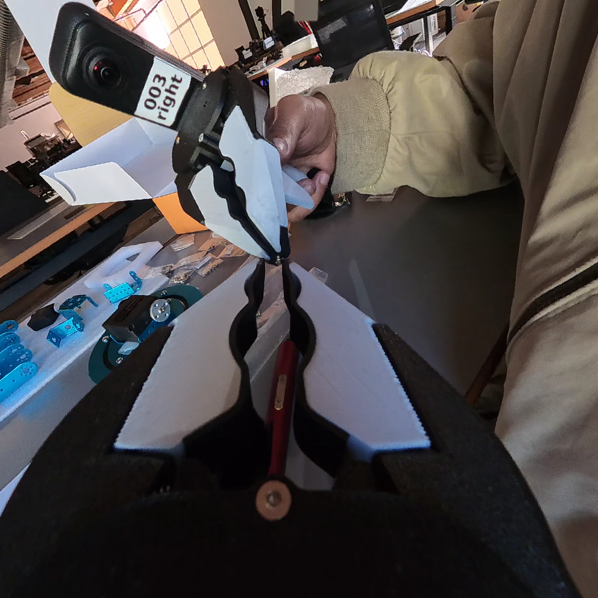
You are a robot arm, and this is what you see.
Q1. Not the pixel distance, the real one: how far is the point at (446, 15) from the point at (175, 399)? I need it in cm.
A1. 297.5cm

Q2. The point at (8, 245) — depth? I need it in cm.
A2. 123.2cm

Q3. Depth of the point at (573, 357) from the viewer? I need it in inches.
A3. 6.8in

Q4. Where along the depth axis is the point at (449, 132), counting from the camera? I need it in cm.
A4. 31.6cm

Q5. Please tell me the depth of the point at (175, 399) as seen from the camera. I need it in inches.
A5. 2.8in

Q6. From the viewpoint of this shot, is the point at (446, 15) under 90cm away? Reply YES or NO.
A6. NO

